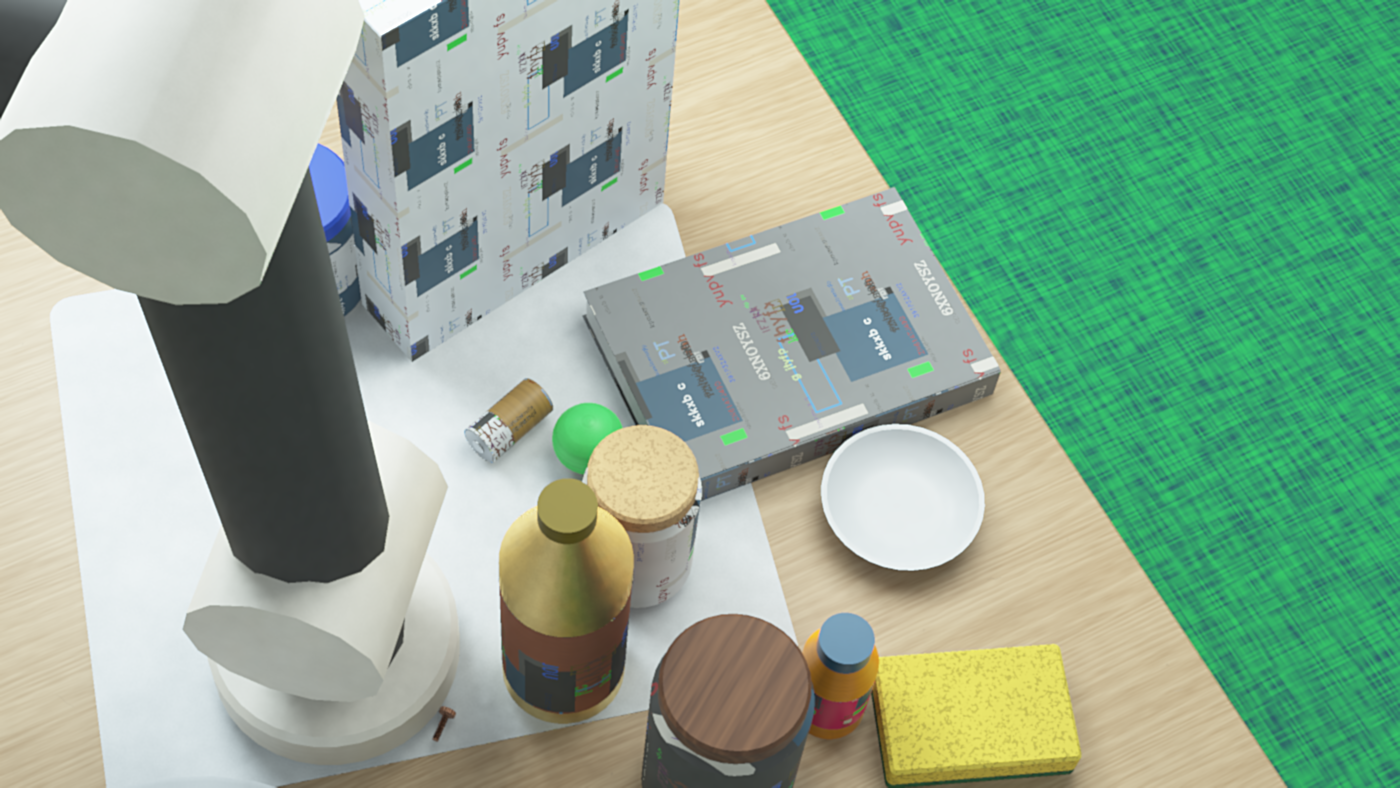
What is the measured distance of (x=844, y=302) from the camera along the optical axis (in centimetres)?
136.1

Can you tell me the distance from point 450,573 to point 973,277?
121.3cm

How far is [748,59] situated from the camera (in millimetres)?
1489

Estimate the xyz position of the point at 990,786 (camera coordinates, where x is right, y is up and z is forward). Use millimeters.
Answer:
(163, -220, 1239)

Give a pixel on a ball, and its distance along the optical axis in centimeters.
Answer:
[582,433], 128.8 centimeters

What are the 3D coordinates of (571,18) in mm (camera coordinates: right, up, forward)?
(-69, 202, 1190)

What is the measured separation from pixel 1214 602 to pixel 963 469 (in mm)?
974

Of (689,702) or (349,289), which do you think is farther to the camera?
(349,289)

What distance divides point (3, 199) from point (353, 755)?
1.607 ft

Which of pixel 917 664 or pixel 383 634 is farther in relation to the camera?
pixel 917 664

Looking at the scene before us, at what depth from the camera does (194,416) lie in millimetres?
962

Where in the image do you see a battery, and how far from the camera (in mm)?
(508,420), 1308 mm

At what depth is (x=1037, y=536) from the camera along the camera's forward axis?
1320 mm

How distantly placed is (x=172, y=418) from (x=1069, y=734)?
0.557m

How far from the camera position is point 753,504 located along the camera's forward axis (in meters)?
1.318

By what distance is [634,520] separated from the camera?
1186 mm

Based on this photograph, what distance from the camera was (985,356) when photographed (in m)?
1.347

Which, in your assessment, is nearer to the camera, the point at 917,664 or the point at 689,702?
the point at 689,702

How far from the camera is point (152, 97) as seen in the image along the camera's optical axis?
759 mm
